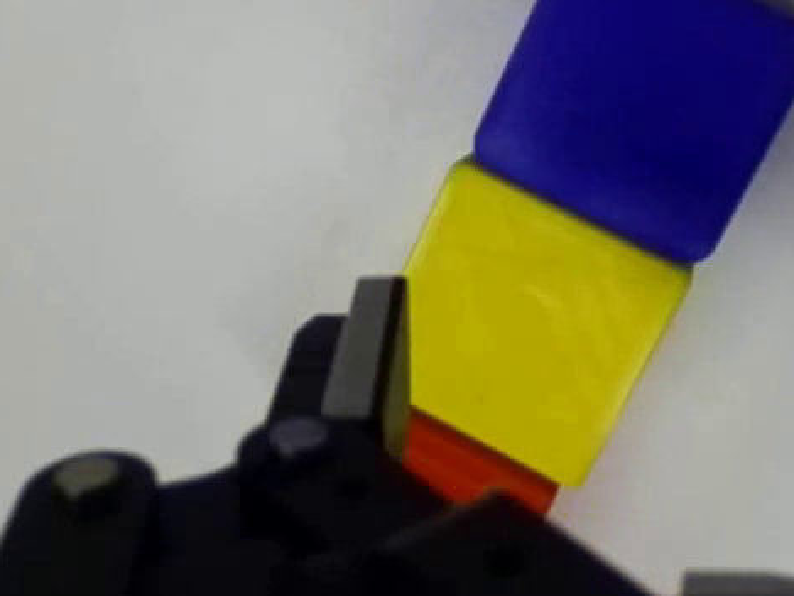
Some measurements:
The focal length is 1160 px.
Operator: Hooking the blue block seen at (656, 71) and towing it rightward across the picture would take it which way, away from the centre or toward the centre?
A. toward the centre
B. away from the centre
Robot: B
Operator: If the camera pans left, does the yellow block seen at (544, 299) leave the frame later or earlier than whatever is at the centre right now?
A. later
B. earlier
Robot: B
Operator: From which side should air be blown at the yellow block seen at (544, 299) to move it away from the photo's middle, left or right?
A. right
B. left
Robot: B
